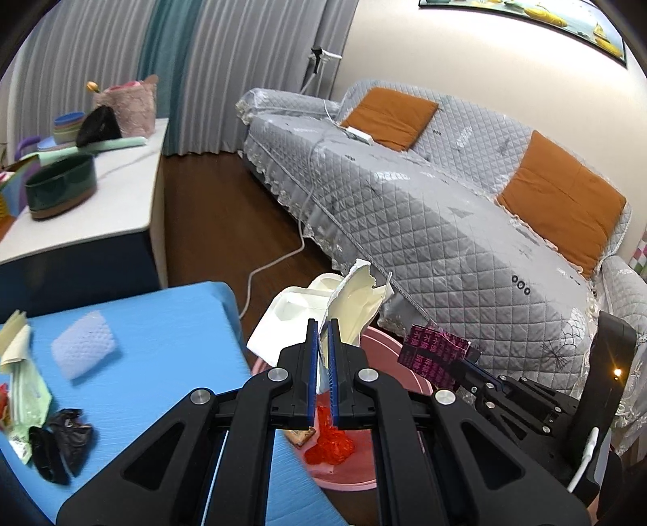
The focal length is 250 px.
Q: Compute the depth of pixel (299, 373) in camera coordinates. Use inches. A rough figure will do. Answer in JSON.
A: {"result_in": 3}
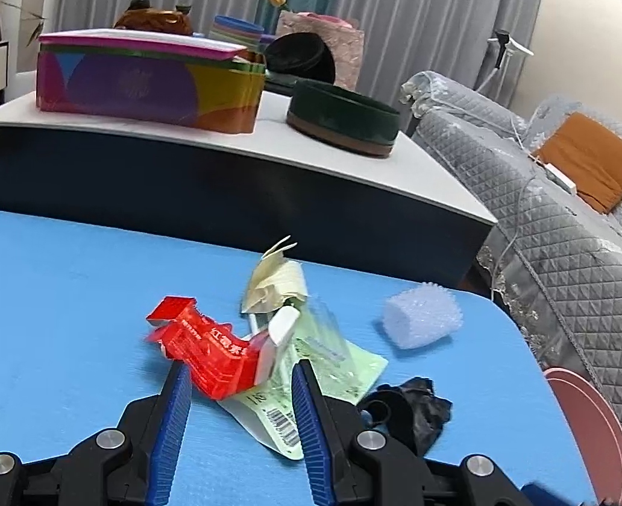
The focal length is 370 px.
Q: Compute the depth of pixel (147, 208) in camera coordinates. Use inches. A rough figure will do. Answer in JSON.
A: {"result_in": 13}
